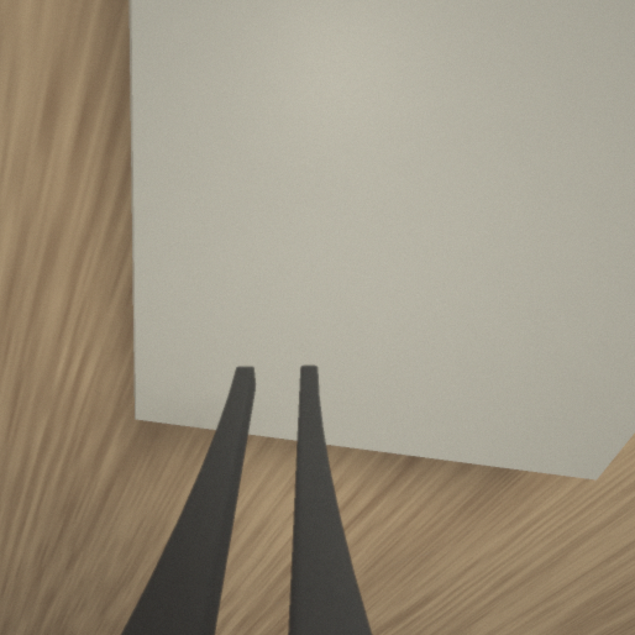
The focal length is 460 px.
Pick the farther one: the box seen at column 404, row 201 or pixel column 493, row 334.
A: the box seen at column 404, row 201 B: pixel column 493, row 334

B

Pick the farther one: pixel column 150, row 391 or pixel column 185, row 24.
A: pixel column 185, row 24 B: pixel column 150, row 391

B

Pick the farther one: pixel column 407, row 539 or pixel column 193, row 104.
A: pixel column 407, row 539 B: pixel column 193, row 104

A

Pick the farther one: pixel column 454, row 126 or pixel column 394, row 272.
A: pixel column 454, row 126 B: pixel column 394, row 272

B

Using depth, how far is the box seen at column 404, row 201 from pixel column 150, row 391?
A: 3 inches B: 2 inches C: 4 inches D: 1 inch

C

